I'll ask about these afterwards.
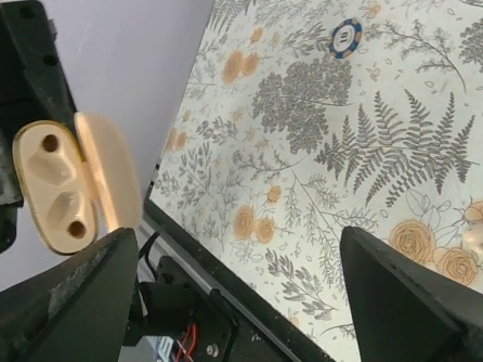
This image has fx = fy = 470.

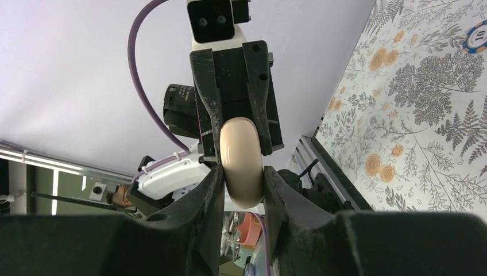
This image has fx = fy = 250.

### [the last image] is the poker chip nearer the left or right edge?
right

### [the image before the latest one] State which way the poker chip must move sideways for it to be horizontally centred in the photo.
left

